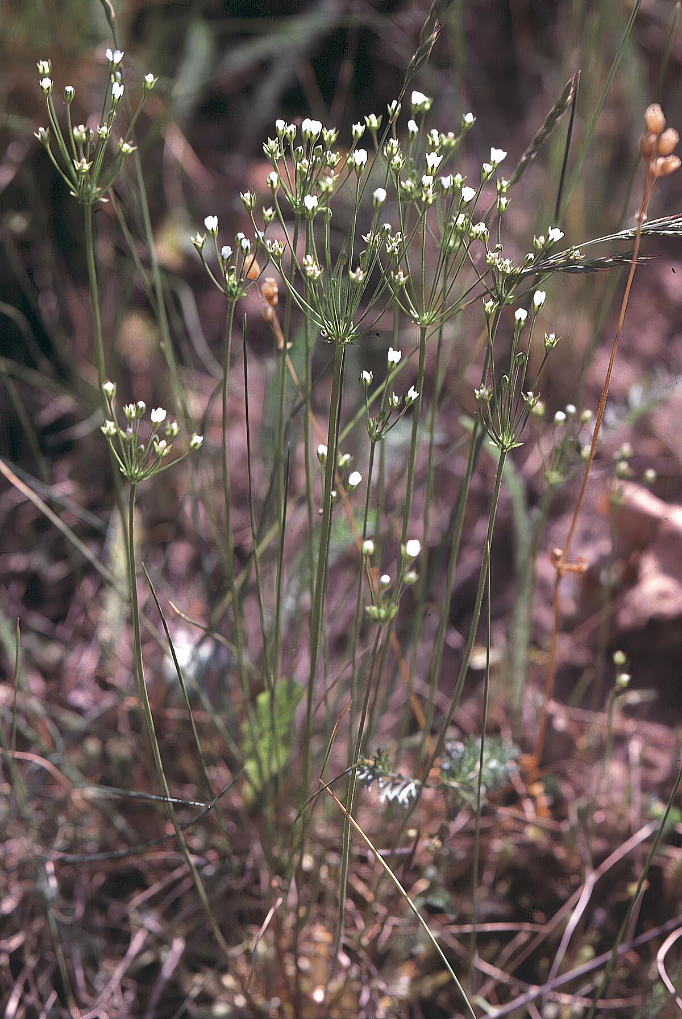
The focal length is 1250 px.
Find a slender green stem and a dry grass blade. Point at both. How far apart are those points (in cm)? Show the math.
Slender green stem: pixel (152, 733), depth: about 25.3 cm
Dry grass blade: pixel (547, 128), depth: about 26.8 cm
Gap across the image: about 15.1 cm
Depth gap = 26.8 - 25.3 = 1.5 cm
Total distance = sqrt(gap across the image^2 + depth gap^2) = sqrt(15.1^2 + 1.5^2) = 15.2 cm
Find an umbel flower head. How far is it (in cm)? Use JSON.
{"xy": [87, 144], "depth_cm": 25.7}
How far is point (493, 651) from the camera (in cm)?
38.7
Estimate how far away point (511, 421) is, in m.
0.234
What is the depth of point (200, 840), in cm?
33.7
